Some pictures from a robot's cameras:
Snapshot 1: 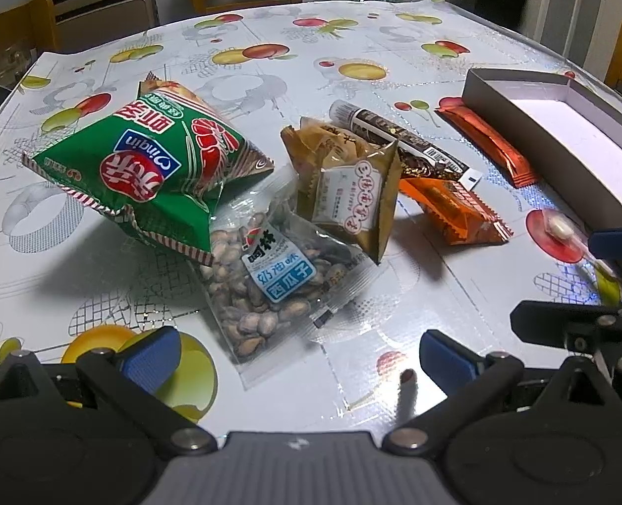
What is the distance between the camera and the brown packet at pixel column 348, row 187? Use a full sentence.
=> The range from the camera to the brown packet at pixel column 348, row 187 is 17.3 centimetres.
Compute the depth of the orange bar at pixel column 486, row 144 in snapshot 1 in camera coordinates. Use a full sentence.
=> The camera's distance to the orange bar at pixel column 486, row 144 in snapshot 1 comes out to 28.0 centimetres.
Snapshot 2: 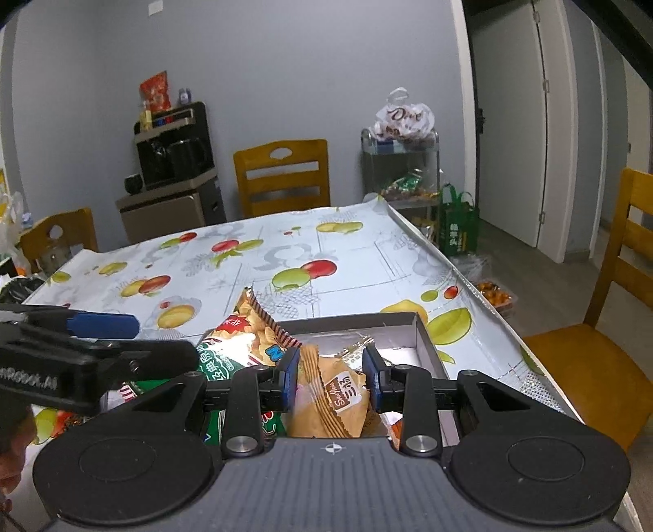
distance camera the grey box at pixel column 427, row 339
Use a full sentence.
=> The grey box at pixel column 427, row 339 is at a depth of 22.7 centimetres.
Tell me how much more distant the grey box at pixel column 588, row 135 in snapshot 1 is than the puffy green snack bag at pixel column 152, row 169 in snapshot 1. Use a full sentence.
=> Along the depth axis, the grey box at pixel column 588, row 135 in snapshot 1 lies beyond the puffy green snack bag at pixel column 152, row 169 in snapshot 1 by 15.7 centimetres.
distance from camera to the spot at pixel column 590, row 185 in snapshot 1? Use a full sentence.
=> The picture puts the spot at pixel column 590, row 185 in snapshot 1 at a depth of 21.8 centimetres.
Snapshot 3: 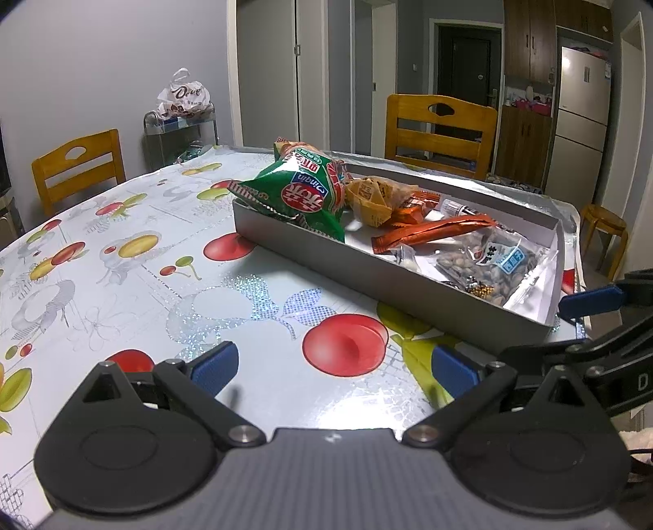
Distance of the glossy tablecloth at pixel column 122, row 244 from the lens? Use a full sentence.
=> The estimated depth of the glossy tablecloth at pixel column 122, row 244 from the camera is 31.4 centimetres.
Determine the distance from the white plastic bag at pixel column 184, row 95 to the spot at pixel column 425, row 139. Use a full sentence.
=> The Euclidean distance from the white plastic bag at pixel column 184, row 95 to the spot at pixel column 425, row 139 measures 106.8 centimetres.
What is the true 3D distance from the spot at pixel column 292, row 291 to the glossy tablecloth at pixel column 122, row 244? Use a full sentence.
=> Measured in 3D, the distance from the spot at pixel column 292, row 291 to the glossy tablecloth at pixel column 122, row 244 is 24.9 centimetres.
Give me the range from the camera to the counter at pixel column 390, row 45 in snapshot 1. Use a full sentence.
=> The estimated depth of the counter at pixel column 390, row 45 in snapshot 1 from the camera is 45.3 centimetres.
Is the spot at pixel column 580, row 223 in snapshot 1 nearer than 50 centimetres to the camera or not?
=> yes
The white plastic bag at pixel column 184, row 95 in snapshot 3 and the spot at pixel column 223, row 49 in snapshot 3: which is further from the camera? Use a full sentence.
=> Of the white plastic bag at pixel column 184, row 95 in snapshot 3 and the spot at pixel column 223, row 49 in snapshot 3, the more distant from the viewpoint is the spot at pixel column 223, row 49 in snapshot 3.
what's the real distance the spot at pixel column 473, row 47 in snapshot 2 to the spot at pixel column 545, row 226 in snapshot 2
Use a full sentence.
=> The Euclidean distance from the spot at pixel column 473, row 47 in snapshot 2 to the spot at pixel column 545, row 226 in snapshot 2 measures 170.5 centimetres.
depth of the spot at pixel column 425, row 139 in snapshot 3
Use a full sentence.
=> The picture puts the spot at pixel column 425, row 139 in snapshot 3 at a depth of 104.0 centimetres.
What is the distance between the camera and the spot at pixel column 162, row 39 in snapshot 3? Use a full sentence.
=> The distance from the camera to the spot at pixel column 162, row 39 in snapshot 3 is 101.7 centimetres.
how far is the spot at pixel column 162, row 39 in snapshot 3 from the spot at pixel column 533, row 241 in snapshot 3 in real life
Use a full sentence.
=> In the real scene, the spot at pixel column 533, row 241 in snapshot 3 and the spot at pixel column 162, row 39 in snapshot 3 are separated by 173.7 centimetres, point to point.
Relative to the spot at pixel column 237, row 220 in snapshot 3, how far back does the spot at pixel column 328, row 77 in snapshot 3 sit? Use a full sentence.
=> The range offset of the spot at pixel column 328, row 77 in snapshot 3 beyond the spot at pixel column 237, row 220 in snapshot 3 is 179.2 centimetres.
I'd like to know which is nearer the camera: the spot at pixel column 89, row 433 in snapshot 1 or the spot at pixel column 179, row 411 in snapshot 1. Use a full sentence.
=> Of the spot at pixel column 89, row 433 in snapshot 1 and the spot at pixel column 179, row 411 in snapshot 1, the camera is closer to the spot at pixel column 89, row 433 in snapshot 1.
